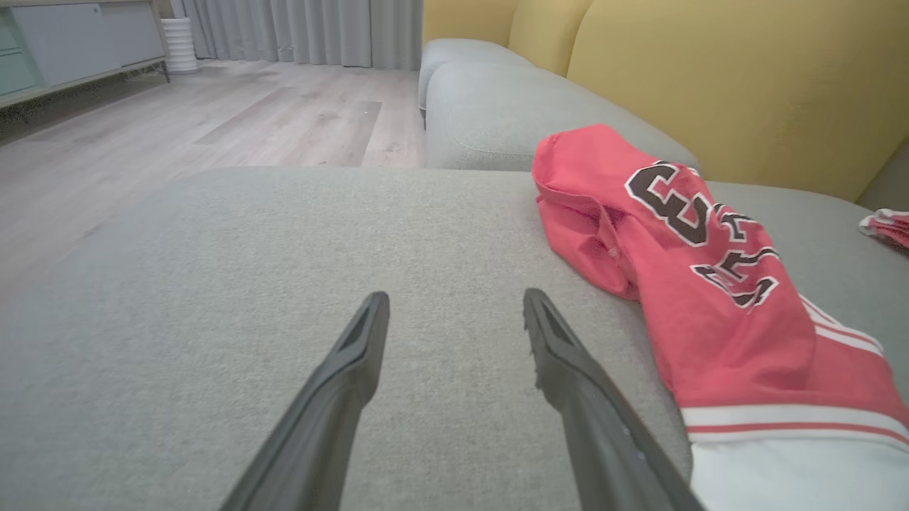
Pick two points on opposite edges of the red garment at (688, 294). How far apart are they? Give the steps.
True size ≈ 30.8 cm
Edge pixels: (540, 145), (830, 437)
Apparent size = √((830 − 540)² + (437 − 145)²) = 412 px
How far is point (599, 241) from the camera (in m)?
0.272
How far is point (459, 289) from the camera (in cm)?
25.8
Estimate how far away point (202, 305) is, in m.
0.233
